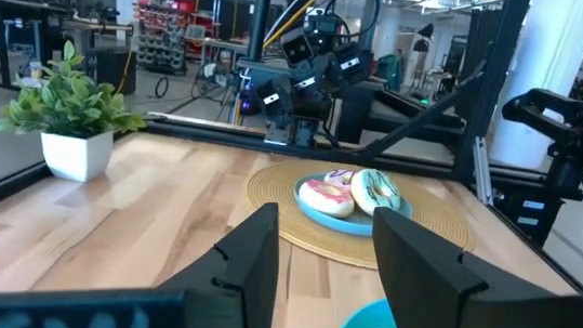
distance from the larger donuts at <371, 194> to pixel <368, 135>, in mm? No need to be exact.
=> Approximately 728 mm.
Compute the depth of the larger donuts at <371, 194> in camera coordinates. In mm, please. No need to be exact.
=> The camera is 546 mm from the larger donuts at <371, 194>.
How far is pixel <98, 117> from where the picture was taken, in mm? No need to be exact.
=> 509 mm.
Depth of pixel <239, 4> minus depth of pixel <87, 208>, in mm? No need to be exact.
=> I'd say 4010 mm.
Which object lies further away from the lens, pixel <5, 238> or pixel <420, 107>?
=> I think pixel <420, 107>.
Estimate how far from the lens pixel <406, 16> is. In mm, please. No need to be exact.
=> About 4142 mm.
